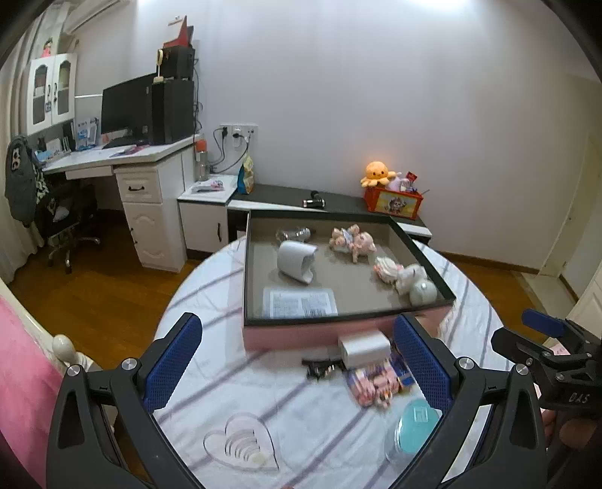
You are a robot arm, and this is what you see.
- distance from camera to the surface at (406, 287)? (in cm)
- Approximately 30.5 centimetres.
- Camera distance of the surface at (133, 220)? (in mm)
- Approximately 1042 millimetres.
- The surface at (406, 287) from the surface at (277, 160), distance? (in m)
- Approximately 1.247 metres.
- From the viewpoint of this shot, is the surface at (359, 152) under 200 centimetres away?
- Yes.
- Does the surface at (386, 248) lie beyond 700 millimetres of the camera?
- No.
